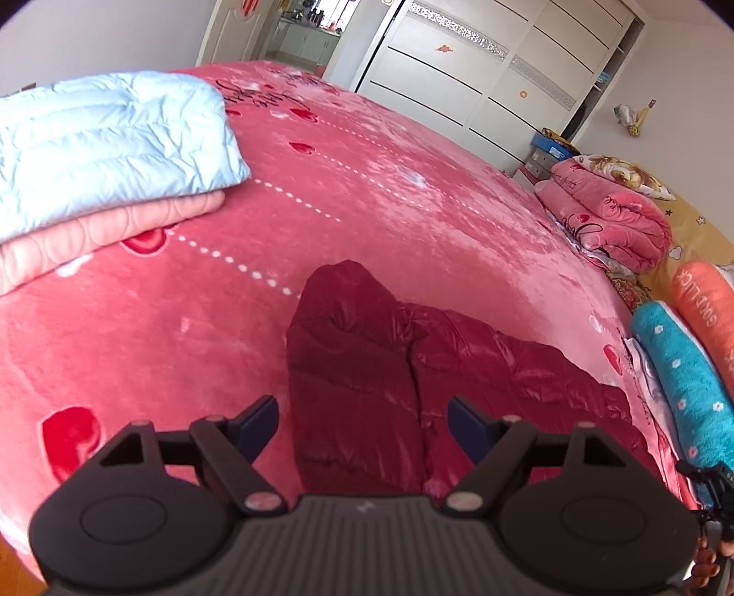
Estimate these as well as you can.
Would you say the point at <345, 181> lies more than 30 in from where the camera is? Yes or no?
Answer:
no
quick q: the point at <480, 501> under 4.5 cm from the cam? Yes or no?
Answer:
no
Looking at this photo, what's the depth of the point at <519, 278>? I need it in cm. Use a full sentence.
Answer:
The point at <519, 278> is at a depth of 58.2 cm.
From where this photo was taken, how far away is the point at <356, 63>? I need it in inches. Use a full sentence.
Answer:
Seen from the camera, the point at <356, 63> lies at a depth of 75.6 in.
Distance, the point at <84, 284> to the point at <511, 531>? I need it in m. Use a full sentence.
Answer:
Measured point to point, the point at <84, 284> and the point at <511, 531> are 0.322 m apart.
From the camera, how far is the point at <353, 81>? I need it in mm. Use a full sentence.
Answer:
The estimated depth of the point at <353, 81> from the camera is 1894 mm.
